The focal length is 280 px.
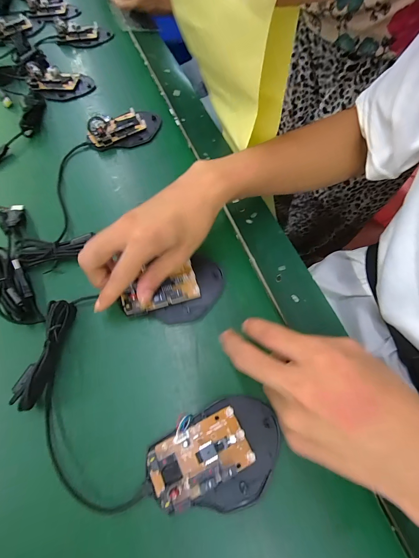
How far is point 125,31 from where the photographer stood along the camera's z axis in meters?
0.534

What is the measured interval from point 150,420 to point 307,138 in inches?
12.47

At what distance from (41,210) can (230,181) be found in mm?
250

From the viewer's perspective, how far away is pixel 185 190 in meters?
0.258

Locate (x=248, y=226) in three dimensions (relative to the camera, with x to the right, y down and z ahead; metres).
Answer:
(0.046, -0.063, 0.334)

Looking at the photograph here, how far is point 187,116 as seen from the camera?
1.403 ft

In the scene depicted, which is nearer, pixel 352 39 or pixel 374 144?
pixel 374 144

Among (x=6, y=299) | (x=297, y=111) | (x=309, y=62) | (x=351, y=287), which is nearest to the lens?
(x=6, y=299)

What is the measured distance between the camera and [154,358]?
0.875 feet

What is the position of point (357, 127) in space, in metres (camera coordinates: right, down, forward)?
(0.165, -0.170, 0.312)

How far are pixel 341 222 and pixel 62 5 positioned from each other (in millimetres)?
761

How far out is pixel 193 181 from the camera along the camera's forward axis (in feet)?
0.862

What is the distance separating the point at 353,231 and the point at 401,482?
545 mm

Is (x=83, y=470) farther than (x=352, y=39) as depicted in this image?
No

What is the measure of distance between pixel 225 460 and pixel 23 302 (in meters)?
0.237

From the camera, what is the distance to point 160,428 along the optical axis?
0.238 m

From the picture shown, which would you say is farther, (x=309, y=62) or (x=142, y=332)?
(x=309, y=62)

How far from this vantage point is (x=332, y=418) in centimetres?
16.8

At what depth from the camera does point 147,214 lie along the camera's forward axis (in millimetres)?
246

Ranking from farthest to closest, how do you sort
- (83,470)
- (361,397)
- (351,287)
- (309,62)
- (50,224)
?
(309,62) > (351,287) > (50,224) > (83,470) > (361,397)

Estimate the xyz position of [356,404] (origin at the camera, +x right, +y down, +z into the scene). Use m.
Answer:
(0.086, 0.074, 0.164)

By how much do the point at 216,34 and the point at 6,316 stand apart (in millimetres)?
316

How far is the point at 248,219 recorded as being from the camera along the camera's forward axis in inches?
13.29
